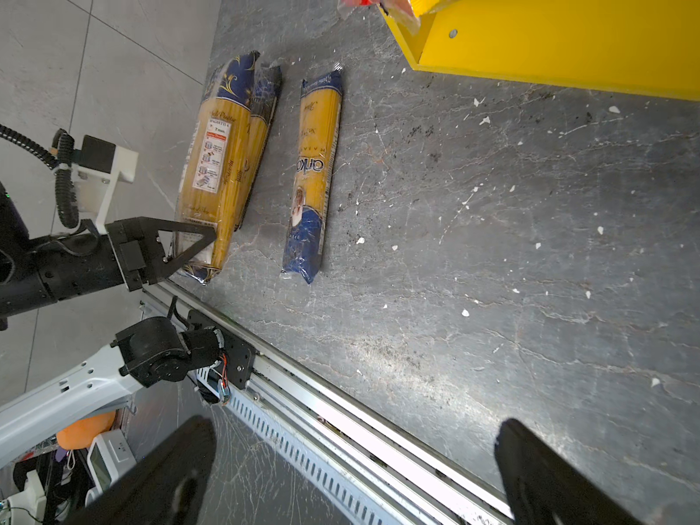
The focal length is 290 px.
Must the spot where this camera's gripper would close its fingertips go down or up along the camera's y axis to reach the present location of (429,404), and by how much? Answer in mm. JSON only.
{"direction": "down", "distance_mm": 105}

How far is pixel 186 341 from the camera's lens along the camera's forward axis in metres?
0.489

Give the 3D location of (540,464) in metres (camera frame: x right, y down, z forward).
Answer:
(0.050, 0.049, 0.075)

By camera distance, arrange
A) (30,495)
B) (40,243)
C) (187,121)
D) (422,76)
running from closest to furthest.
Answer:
(40,243) → (422,76) → (187,121) → (30,495)

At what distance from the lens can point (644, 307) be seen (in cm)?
24.7

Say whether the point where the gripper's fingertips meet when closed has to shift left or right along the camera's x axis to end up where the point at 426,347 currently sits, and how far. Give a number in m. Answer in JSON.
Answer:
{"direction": "right", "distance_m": 0.090}

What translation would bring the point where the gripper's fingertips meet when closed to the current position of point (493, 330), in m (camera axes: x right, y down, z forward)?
(0.152, 0.018, 0.215)

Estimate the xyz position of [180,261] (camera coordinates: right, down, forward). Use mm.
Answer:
(-196, -1, 346)

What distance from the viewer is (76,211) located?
0.988 feet

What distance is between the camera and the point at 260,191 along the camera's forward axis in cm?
52.2

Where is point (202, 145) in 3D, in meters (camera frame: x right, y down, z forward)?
(-0.183, -0.136, 0.370)

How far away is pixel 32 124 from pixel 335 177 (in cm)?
54.5

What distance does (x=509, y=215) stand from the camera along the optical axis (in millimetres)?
308

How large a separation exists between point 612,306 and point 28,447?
676mm

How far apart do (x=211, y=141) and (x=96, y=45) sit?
1.401 ft

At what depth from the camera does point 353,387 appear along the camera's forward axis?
396mm

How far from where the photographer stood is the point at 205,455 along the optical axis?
0.287ft

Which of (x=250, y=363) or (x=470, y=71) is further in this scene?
(x=250, y=363)

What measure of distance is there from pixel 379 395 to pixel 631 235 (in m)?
0.304

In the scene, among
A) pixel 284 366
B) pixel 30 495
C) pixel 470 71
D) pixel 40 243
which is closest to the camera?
pixel 40 243

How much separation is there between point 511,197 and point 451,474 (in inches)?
11.43

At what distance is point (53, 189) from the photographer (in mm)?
562

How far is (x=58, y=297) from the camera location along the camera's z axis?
28.9cm

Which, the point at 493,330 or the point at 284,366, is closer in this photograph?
the point at 493,330

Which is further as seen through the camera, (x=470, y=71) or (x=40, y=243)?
(x=470, y=71)

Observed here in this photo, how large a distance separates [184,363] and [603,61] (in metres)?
0.622

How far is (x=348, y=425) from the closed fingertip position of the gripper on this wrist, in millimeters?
339
